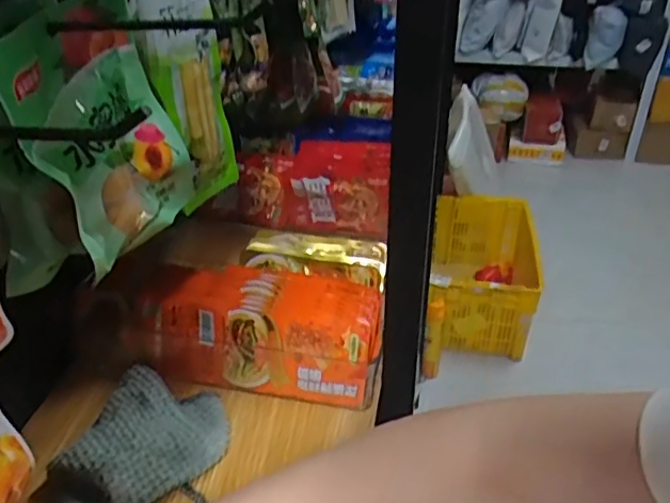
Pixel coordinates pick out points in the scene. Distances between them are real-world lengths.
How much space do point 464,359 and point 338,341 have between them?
1.569 metres

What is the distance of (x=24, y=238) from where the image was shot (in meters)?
0.377

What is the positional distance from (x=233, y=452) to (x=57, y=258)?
0.206 metres

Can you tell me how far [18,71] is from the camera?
1.056ft

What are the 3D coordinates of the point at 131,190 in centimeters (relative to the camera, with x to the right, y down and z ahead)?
(-13.9, -4.2, 40.6)

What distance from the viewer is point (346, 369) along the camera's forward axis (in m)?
0.506

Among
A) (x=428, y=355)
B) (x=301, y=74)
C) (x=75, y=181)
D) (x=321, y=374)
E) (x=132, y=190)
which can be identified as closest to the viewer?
(x=75, y=181)

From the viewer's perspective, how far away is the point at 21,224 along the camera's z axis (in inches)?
14.70

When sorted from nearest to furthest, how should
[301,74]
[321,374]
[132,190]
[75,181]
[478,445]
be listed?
[478,445], [75,181], [132,190], [321,374], [301,74]

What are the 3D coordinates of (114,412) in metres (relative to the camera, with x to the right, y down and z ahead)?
(-0.180, 0.132, 0.487)

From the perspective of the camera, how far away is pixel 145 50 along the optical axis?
43.2 centimetres

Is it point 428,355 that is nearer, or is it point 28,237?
point 28,237

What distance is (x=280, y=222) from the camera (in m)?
0.780

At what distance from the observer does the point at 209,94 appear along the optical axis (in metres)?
0.505

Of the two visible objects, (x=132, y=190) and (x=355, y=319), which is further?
(x=355, y=319)

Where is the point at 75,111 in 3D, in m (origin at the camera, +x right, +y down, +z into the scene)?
(-0.158, -0.085, 0.362)

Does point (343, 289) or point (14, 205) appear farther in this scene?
point (343, 289)

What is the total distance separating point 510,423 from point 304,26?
1.713 ft

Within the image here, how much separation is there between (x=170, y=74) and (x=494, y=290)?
1644 mm

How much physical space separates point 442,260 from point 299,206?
2112 millimetres

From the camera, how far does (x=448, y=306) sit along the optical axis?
1.994 metres

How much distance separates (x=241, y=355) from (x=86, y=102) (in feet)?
0.822

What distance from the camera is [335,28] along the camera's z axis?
103.6cm
